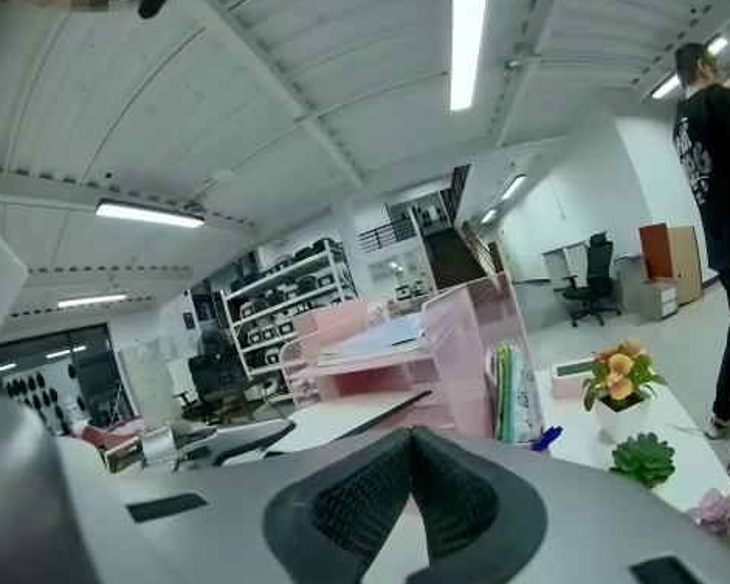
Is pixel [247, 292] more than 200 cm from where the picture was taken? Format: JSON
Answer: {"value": true}
